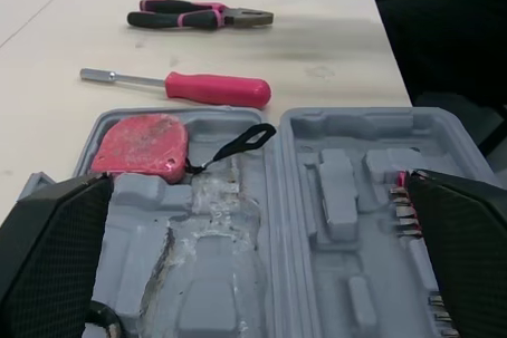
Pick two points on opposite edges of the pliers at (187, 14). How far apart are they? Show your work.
Actual span ≈ 15.7 cm
Edges: (129, 13), (273, 16)
Span in pixels = √((273 - 129)² + (16 - 13)²) = 144 px
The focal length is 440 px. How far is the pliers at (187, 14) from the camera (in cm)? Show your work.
Distance = focal length · actual span / span in pixels = 440 · 15.7 / 144 = 48.0 cm
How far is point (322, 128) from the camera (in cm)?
30.2
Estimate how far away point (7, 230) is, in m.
0.07
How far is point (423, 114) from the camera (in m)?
0.30
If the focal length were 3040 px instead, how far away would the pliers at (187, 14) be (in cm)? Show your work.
Distance = focal length · actual span / span in pixels = 3040 · 15.7 / 144 = 331.4 cm
